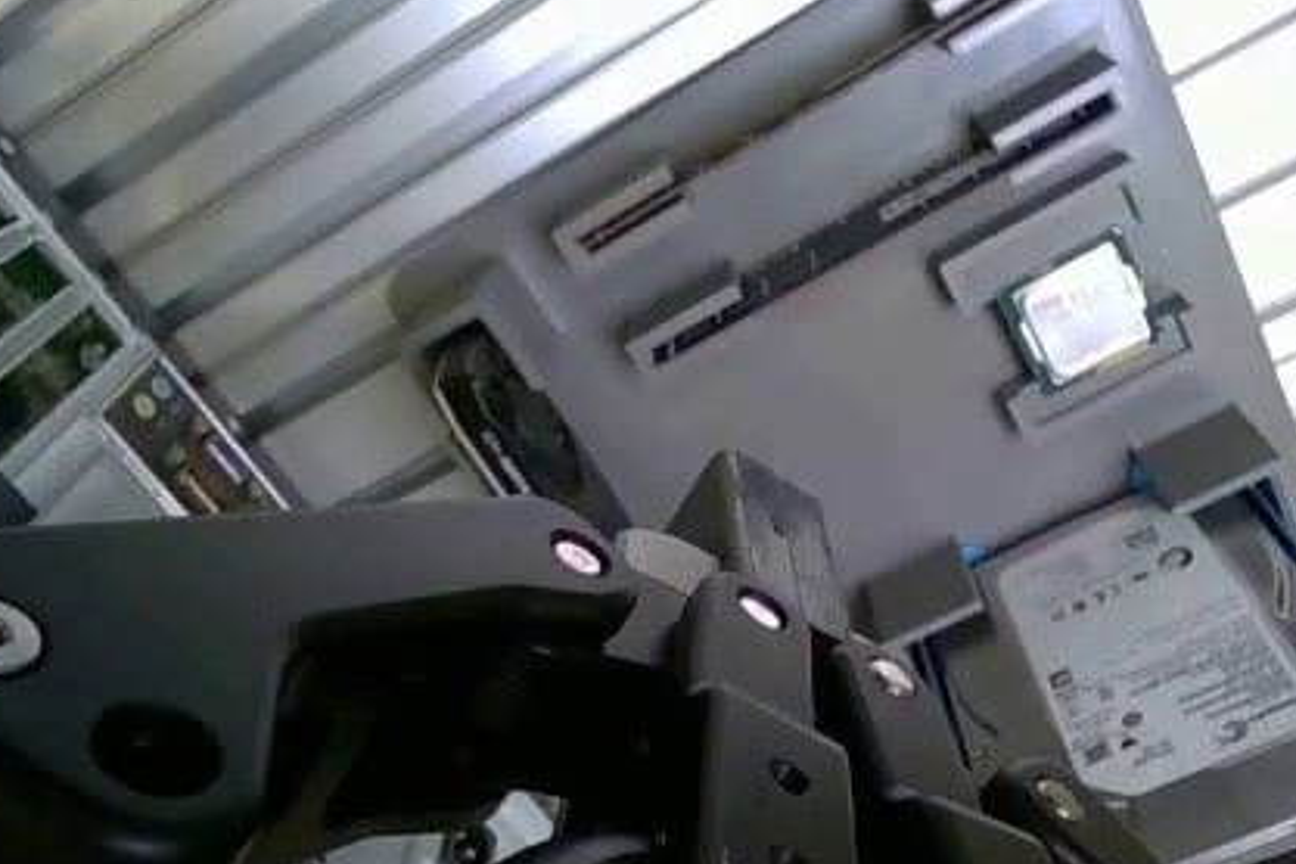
The printed white label near x=1173, y=679 is approximately 0.060 m in width.
The distance between the lens and the printed white label near x=1173, y=679 is 0.316 m.
